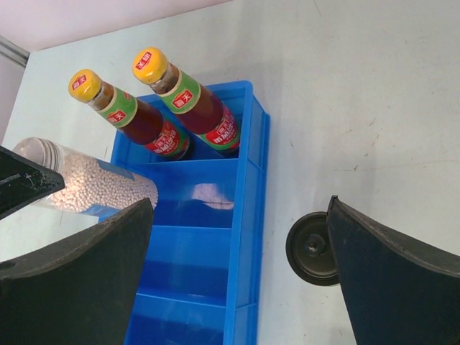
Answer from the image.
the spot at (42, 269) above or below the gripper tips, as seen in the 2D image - below
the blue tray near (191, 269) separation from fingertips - 29.5 cm
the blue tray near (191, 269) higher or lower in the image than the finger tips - lower
